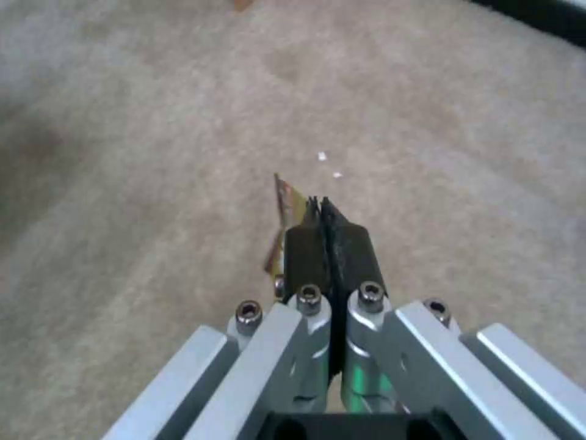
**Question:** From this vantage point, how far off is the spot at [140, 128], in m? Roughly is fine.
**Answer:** roughly 0.40 m

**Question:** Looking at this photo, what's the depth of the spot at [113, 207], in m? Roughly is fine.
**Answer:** roughly 0.35 m

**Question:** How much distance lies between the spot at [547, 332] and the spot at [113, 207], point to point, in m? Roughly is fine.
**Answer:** roughly 0.51 m

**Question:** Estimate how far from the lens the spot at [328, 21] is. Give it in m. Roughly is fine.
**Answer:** roughly 0.55 m

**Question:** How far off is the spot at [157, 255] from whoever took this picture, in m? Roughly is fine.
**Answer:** roughly 0.33 m

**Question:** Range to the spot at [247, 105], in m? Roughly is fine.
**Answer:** roughly 0.44 m

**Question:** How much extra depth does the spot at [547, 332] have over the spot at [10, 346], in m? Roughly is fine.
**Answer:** roughly 0.05 m

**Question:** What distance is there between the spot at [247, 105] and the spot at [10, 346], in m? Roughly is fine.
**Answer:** roughly 0.33 m

